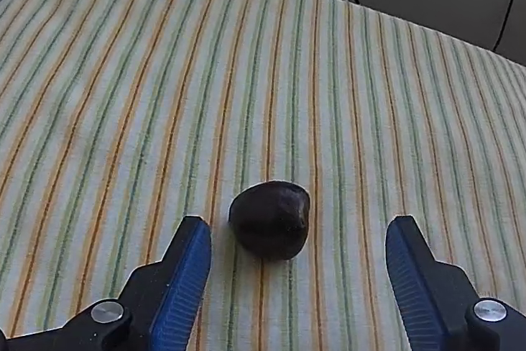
**Question:** Pick the striped cloth @ x=163, y=82 as your reference: is the small dark fruit @ x=270, y=224 to the left or to the right in the frame? Format: JSON
**Answer:** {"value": "right"}

**Question:** Estimate the width of the small dark fruit @ x=270, y=224: is it below 2 inches? Format: JSON
**Answer:** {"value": true}

**Question:** For the small dark fruit @ x=270, y=224 to reach the striped cloth @ x=163, y=82, which vertical direction in the image does it need to move? Format: JSON
**Answer:** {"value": "up"}

